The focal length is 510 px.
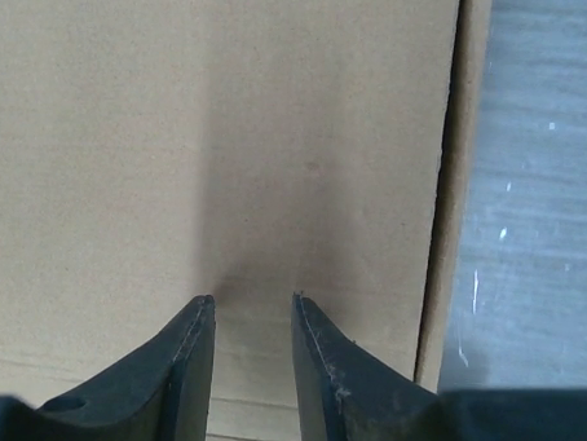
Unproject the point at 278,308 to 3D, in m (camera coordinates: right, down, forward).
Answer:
(-0.005, 0.032, 0.182)

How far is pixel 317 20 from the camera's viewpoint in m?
0.17

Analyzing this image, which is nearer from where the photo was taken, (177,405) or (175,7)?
(177,405)

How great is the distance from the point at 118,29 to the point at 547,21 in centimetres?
15.3

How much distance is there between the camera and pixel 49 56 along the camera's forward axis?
7.52 inches

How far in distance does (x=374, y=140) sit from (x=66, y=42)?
0.12m

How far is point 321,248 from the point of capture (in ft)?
0.60

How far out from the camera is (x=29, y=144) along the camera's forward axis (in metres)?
0.20

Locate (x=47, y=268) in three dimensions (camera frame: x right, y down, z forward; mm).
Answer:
(-100, 19, 198)

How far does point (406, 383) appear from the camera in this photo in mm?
83

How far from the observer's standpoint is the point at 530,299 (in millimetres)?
198

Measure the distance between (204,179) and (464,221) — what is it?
99 mm

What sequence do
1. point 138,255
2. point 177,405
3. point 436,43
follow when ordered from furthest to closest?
point 138,255, point 436,43, point 177,405

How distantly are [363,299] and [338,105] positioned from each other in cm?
6.8

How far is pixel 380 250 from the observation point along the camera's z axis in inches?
7.10

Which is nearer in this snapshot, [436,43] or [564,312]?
[436,43]

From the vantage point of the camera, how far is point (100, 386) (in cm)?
8.1

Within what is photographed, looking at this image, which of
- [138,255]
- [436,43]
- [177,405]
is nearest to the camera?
[177,405]

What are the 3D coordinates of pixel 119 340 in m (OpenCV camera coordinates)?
(-0.071, 0.049, 0.201)

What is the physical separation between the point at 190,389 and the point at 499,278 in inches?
5.58

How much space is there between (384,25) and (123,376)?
139 millimetres

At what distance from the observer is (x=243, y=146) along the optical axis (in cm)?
18.7

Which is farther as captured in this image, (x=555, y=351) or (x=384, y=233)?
(x=555, y=351)
